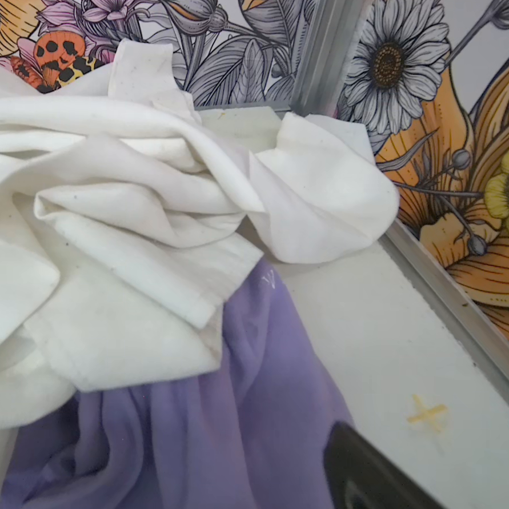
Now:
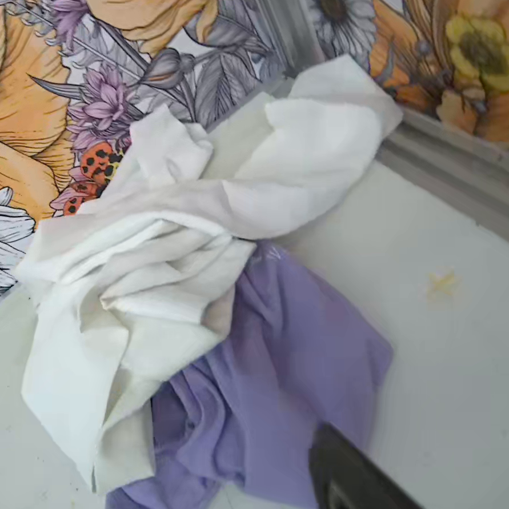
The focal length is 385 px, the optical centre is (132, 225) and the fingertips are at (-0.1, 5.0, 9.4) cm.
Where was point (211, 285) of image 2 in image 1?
[209, 276]
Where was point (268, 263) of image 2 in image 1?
[262, 288]
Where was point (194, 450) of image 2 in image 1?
out of view
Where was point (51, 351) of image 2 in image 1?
out of view
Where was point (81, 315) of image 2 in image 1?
out of view
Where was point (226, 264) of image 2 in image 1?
[227, 258]
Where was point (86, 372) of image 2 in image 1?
out of view
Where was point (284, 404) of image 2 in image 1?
[252, 504]
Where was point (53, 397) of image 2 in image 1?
out of view
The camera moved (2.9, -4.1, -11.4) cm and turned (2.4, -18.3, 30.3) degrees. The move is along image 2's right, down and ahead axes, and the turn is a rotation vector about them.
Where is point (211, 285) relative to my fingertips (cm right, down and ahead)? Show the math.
Match in image 1: (209, 276)
Lens distortion: small
With the camera's turn undone = (209, 276) rotated by (-2.4, 18.3, -30.3) degrees = (368, 212)
Disparity in x = 368 - 211 = 157 px
Pixels from centre = 368 - 132 = 236 px
Depth = (focal length · move right - pixels from centre · move ahead) / disparity = (385 · 2.9 - 236 · (-11.4)) / 157 = (1116.5 - (-2690.4)) / 157 = 3806.9 / 157 = 24.2 cm
Right of the camera ≈ 5.0 cm
Down from the camera ≈ 3.5 cm
Offset = (right, down, depth) - fingertips = (5.0, 3.5, 24.2) - (-0.1, 5.0, 9.4) = (5.1, -1.5, 14.8) cm
Would closing now pinch that exact spot? no
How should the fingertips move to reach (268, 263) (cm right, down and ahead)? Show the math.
Match in image 1: (262, 288)
Lens distortion: small
With the camera's turn undone = (262, 288) rotated by (-2.4, 18.3, -30.3) degrees = (440, 192)
Disparity in x = 440 - 268 = 172 px
Pixels from centre = 440 - 132 = 308 px
Depth = (focal length · move right - pixels from centre · move ahead) / disparity = (385 · 2.9 - 308 · (-11.4)) / 172 = (1116.5 - (-3511.2)) / 172 = 4627.7 / 172 = 26.9 cm
Right of the camera ≈ 9.5 cm
Down from the camera ≈ 2.5 cm
Offset = (right, down, depth) - fingertips = (9.5, 2.5, 26.9) - (-0.1, 5.0, 9.4) = (9.6, -2.5, 17.5) cm
Would closing now pinch that exact spot? no
